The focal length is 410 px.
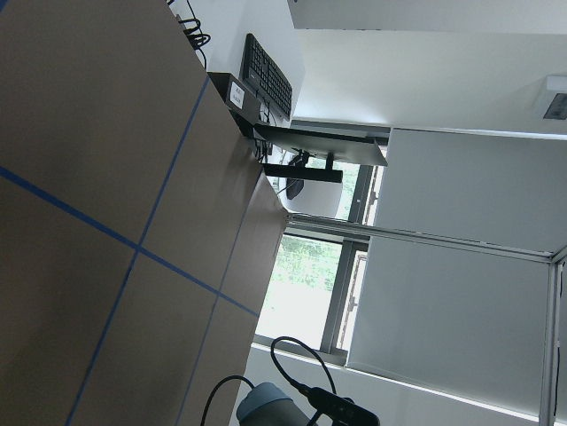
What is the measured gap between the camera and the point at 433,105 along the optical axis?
107.35 inches

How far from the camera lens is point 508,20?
2.02m

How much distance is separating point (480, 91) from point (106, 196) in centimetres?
246.3

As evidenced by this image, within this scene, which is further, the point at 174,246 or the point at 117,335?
the point at 174,246

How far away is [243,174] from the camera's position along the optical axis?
1.13 meters

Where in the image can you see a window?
(306, 284)

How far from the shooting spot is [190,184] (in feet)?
2.88

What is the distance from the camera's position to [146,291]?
79.7cm

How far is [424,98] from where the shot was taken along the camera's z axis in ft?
8.78

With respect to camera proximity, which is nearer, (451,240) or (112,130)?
(112,130)

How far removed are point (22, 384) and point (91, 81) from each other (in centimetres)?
43.2

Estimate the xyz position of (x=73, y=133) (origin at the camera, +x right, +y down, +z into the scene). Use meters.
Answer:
(-0.292, -0.113, 0.572)

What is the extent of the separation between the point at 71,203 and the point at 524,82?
2.52 metres

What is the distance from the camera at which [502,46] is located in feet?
7.01

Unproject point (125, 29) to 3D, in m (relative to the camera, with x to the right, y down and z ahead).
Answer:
(-0.243, -0.284, 0.631)

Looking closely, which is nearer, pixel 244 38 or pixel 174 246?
pixel 174 246

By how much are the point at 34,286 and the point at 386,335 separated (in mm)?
2228

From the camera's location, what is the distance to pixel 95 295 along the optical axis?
26.17 inches
